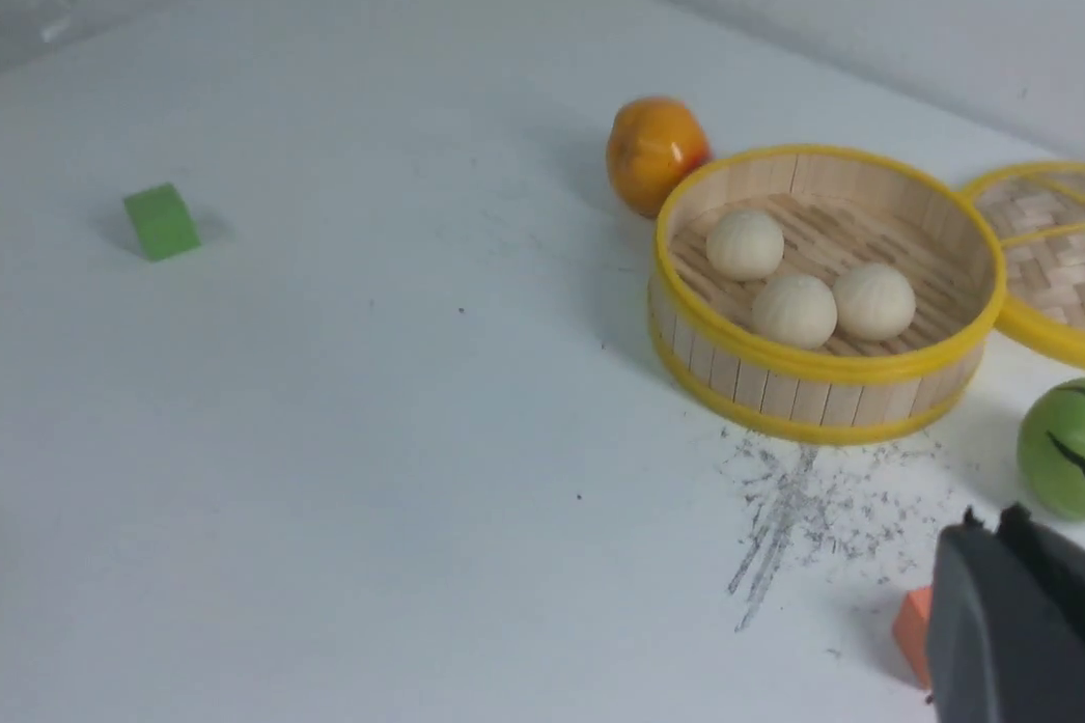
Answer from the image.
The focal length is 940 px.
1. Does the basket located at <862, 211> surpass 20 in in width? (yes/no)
no
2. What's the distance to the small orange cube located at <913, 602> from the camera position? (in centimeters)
In camera coordinates, the small orange cube located at <913, 602> has a depth of 45.1 cm.
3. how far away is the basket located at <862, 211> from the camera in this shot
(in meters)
From the viewpoint of this photo, the basket located at <862, 211> is 0.685 m away.
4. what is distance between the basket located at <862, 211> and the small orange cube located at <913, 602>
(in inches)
The 3D distance between the basket located at <862, 211> and the small orange cube located at <913, 602> comes to 12.9 in.
